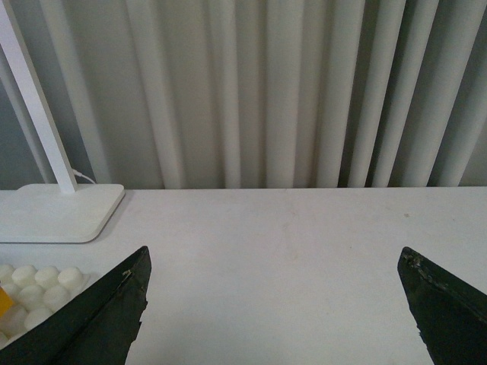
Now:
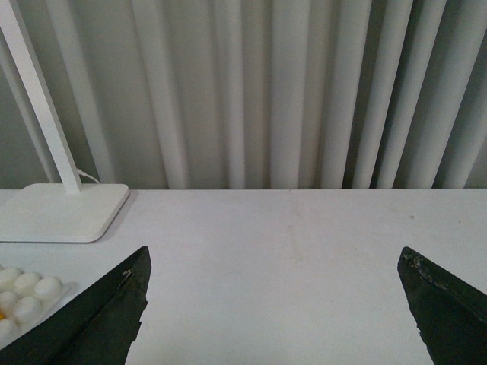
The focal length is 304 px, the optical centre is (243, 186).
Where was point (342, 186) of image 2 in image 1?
[337, 185]
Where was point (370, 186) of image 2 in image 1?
[365, 185]
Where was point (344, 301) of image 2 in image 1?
[339, 299]
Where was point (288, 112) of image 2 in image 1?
[283, 111]
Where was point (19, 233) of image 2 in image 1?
[14, 233]
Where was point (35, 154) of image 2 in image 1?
[30, 155]
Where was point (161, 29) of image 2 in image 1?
[156, 28]
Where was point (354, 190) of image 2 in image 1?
[350, 189]
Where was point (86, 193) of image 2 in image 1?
[81, 193]
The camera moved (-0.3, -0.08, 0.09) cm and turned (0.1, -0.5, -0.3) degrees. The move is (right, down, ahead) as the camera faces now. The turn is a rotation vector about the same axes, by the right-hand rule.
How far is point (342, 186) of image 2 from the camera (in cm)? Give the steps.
Match in image 1: (337, 185)
Lens distortion: small
Corrected for the turn = (337, 185) rotated by (-0.1, 0.5, 0.3) degrees = (340, 186)
Parallax in x = 340 − 342 = -2 px, too small to triangulate
Depth ≈ 67.2 cm
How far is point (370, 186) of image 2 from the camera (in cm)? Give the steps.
Match in image 1: (365, 185)
Lens distortion: small
Corrected for the turn = (365, 185) rotated by (-0.1, 0.5, 0.3) degrees = (368, 186)
Parallax in x = 368 − 370 = -2 px, too small to triangulate
Depth ≈ 66.2 cm
